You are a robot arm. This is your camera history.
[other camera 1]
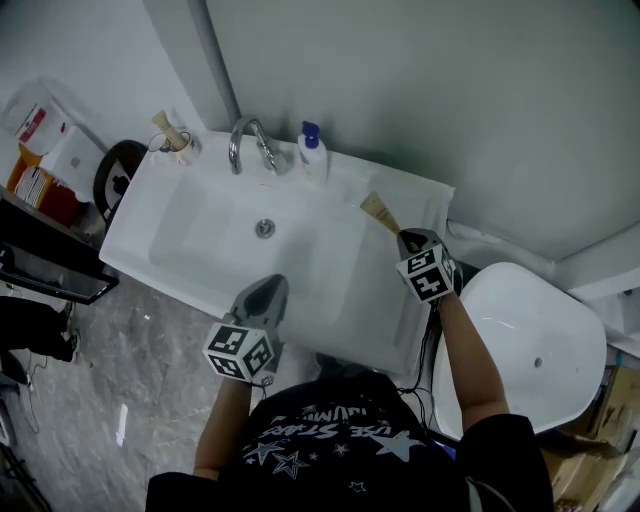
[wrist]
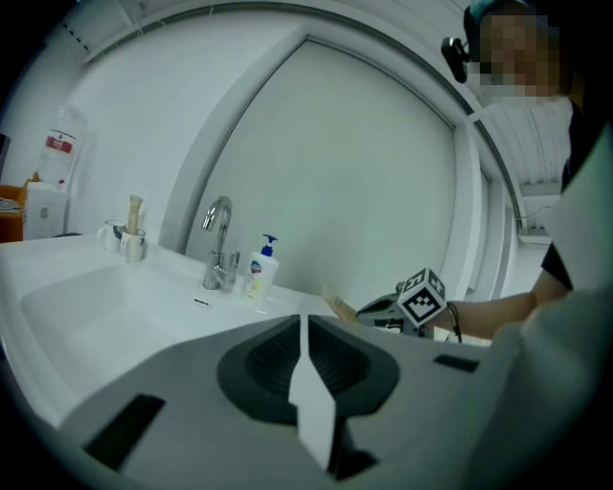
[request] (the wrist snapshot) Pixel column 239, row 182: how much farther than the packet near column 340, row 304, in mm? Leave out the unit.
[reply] 222
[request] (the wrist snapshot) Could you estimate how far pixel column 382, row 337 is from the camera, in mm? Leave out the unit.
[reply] 66
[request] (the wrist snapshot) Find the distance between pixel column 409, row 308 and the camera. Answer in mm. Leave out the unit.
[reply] 211
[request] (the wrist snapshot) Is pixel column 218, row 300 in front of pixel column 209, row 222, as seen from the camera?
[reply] No.
